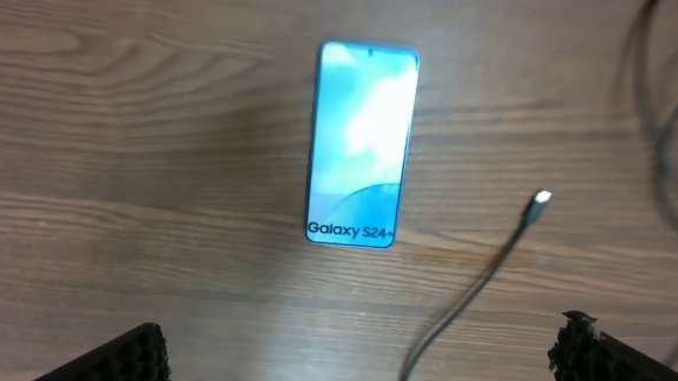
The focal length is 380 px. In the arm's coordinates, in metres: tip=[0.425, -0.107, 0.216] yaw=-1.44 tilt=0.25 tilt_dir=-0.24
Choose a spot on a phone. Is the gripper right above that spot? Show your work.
Phone: at (366, 75)
Spot straight below the gripper: (325, 192)
Error right in the image ~ 0.031 m
Error up in the image ~ 0.090 m
Image right, in the arm's axes = (cos(yaw), sin(yaw)) = (cos(-1.44), sin(-1.44)) = (0.130, -0.991)
Image up, in the arm's axes = (-sin(yaw), cos(yaw)) = (0.991, 0.130)
Move = error right * image right + error up * image up = 0.031 * (0.130, -0.991) + 0.090 * (0.991, 0.130) = (0.093, -0.019) m
New position = tip + move = (0.425, -0.107) + (0.093, -0.019) = (0.518, -0.126) m
Distance to move = sqrt(0.093**2 + (-0.019)**2) = 0.095 m
Lined up (within 0.02 m)? 0.095 >= 0.02, so no
